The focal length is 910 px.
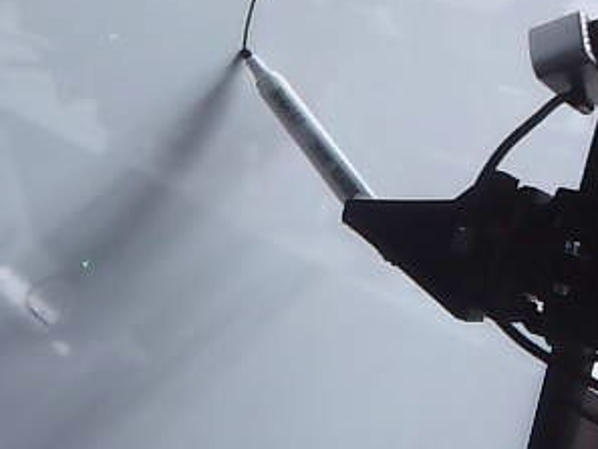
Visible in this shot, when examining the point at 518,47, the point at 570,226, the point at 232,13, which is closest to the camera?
the point at 570,226

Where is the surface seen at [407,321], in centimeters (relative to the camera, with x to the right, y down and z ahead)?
(7.0, 6.3, 60.0)

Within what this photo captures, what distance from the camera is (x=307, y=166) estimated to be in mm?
506

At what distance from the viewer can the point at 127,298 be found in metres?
0.468

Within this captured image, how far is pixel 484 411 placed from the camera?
2.233 ft

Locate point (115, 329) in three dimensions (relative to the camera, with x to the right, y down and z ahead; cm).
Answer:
(-9.5, 5.4, 47.0)

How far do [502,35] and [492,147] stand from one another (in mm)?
72

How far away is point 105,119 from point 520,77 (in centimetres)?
28.5

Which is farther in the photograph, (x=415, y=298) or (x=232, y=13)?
(x=415, y=298)

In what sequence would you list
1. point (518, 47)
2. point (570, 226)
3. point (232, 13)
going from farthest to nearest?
1. point (518, 47)
2. point (232, 13)
3. point (570, 226)

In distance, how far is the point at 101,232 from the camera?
0.444m

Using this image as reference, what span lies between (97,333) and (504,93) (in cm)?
29.3

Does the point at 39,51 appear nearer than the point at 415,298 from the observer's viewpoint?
Yes

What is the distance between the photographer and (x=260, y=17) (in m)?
0.449

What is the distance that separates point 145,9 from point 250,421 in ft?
0.852

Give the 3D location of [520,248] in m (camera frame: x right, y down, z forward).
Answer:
(0.084, 0.009, 0.352)

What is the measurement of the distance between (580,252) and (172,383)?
0.811ft

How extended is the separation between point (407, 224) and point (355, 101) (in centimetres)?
14.0

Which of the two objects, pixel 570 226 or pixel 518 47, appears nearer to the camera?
pixel 570 226

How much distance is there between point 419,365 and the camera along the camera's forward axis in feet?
2.042

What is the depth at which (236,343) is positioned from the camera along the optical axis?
52.1cm

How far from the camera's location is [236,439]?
1.793ft

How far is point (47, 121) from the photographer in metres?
0.404
